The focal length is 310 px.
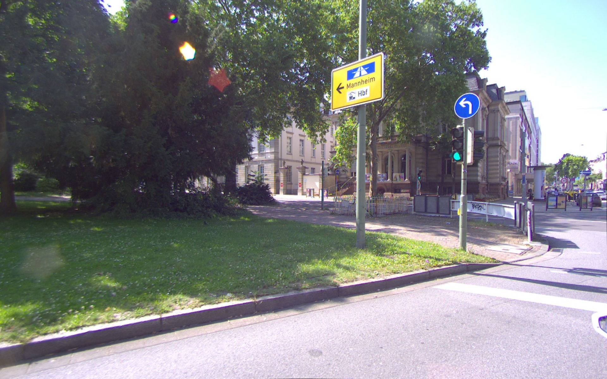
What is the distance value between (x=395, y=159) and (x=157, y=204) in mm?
32188

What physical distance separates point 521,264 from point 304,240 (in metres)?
4.88

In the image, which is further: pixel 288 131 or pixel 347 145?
pixel 288 131

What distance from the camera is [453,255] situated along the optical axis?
22.3ft

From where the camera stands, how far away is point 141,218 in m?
10.3

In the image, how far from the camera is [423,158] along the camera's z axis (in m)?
38.2

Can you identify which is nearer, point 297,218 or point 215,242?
point 215,242

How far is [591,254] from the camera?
774 centimetres

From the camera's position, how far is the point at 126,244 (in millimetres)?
6567

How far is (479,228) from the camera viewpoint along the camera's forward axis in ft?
36.7

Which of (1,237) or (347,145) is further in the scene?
(347,145)

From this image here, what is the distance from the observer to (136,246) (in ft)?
21.1

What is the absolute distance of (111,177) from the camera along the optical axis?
13515mm

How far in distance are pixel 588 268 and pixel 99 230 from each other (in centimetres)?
1125

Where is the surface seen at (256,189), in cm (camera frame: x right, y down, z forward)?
(-372, -12, 2359)

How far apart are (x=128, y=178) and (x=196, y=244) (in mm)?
6372

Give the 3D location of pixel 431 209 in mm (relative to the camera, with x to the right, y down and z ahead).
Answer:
(6631, 898, 16458)

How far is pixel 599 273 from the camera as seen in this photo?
19.6 feet

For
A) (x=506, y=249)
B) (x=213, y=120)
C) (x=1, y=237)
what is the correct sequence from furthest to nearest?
(x=213, y=120)
(x=506, y=249)
(x=1, y=237)

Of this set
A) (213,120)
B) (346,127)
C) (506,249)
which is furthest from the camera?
(346,127)

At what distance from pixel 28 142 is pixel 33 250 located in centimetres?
444

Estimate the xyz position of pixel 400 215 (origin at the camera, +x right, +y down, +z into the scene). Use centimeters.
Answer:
(448, 109, 1474)

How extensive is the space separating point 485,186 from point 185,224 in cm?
4030
